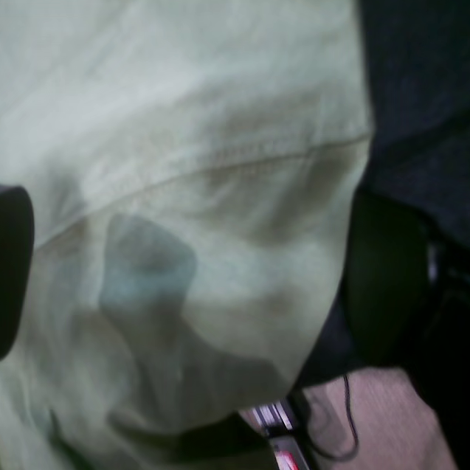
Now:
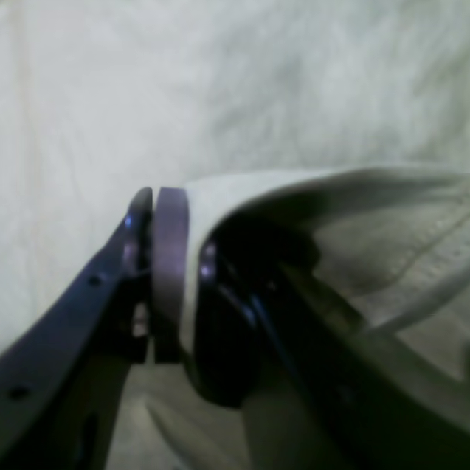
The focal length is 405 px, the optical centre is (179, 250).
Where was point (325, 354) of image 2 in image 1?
on the gripper
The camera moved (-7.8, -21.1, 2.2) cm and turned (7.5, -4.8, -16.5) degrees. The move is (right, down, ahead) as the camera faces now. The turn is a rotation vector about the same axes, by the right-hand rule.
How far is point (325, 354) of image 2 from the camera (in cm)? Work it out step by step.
Same point in image 1: it moves with the camera, so can't triangulate
Estimated depth ≈ 6.5 cm
